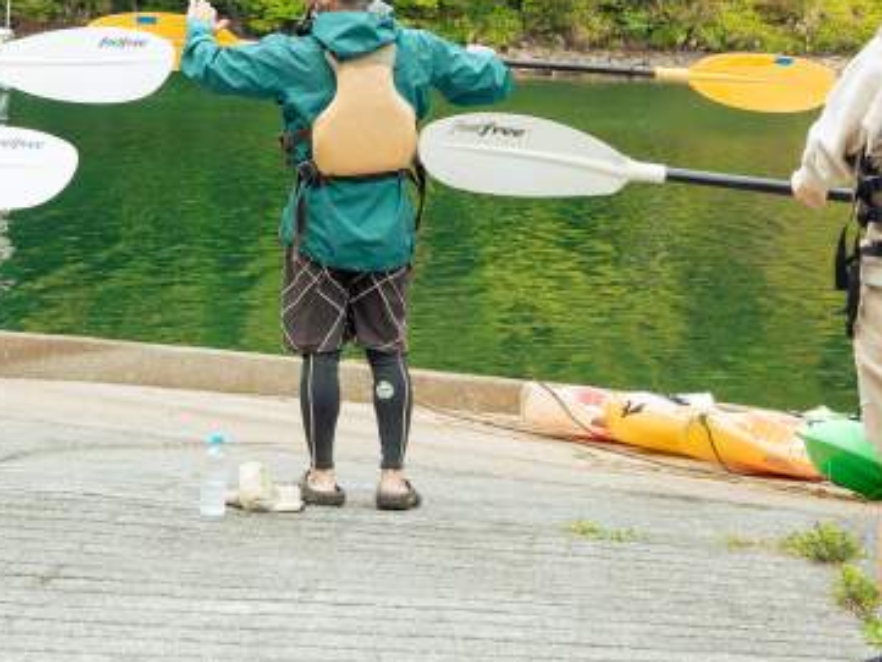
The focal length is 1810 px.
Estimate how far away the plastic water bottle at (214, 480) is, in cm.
572.7
